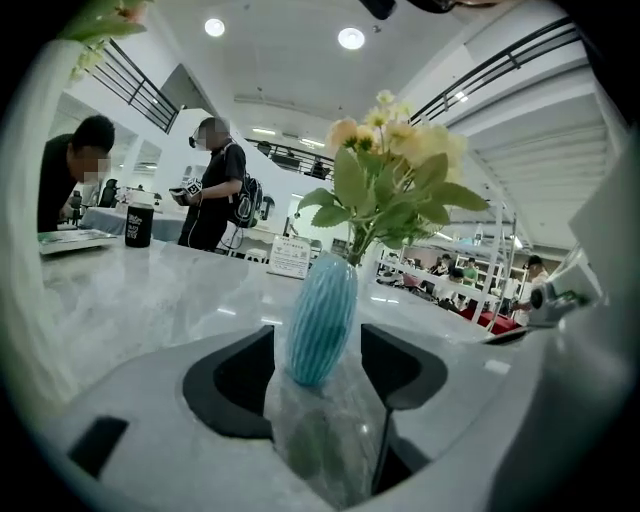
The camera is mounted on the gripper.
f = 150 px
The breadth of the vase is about 4.8 cm.
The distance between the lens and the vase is 10.5 cm.
